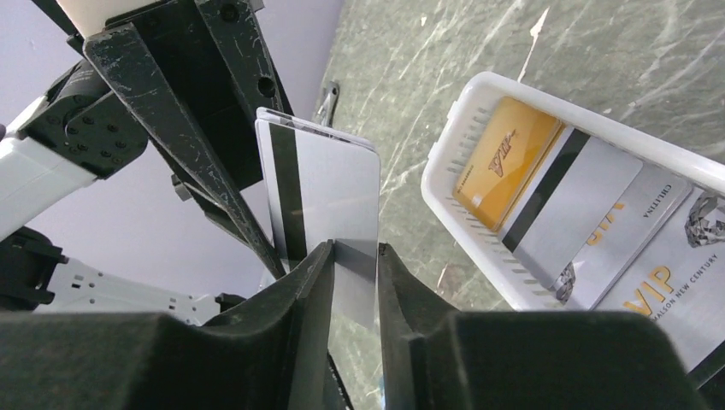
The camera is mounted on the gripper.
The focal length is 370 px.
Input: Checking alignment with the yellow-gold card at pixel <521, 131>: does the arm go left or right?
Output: Right
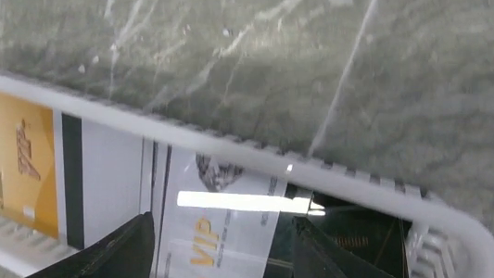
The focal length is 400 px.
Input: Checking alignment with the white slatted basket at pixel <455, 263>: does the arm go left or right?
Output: Right
